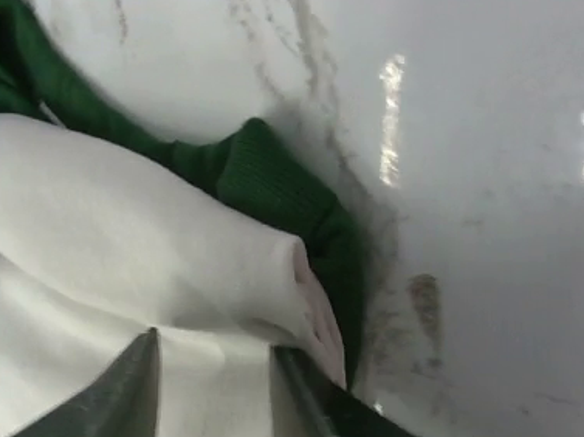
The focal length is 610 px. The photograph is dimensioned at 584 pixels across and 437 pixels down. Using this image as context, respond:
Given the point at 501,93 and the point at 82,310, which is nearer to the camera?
the point at 501,93

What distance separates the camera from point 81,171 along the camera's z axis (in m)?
0.173

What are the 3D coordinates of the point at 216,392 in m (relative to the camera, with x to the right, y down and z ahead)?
(-0.020, 0.045, 0.153)

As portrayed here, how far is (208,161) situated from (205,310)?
0.039 meters

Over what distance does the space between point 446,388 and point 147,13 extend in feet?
0.405

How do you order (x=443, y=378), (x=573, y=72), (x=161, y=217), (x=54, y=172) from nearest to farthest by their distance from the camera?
(x=573, y=72) < (x=443, y=378) < (x=161, y=217) < (x=54, y=172)

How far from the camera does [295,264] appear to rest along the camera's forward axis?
5.06 inches

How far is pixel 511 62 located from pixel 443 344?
0.174 ft

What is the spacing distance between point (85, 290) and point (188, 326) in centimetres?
4.4

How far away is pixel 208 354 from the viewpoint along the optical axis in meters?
0.154

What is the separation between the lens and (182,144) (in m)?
0.167

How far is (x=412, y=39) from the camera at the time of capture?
109mm

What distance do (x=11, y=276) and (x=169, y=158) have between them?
0.350 feet

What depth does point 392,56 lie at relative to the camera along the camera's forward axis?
0.113 meters

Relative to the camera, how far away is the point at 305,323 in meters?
0.128

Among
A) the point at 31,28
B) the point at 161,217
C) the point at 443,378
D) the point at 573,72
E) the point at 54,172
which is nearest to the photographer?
the point at 573,72

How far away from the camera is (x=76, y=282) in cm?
17.8

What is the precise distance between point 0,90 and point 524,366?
22.1 centimetres

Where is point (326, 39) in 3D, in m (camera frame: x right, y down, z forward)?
(0.006, -0.035, 0.123)

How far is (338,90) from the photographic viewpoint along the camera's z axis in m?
0.124

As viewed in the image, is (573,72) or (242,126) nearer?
(573,72)

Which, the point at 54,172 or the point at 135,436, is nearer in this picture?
the point at 135,436

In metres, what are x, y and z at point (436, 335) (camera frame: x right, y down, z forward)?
(0.028, 0.023, 0.121)
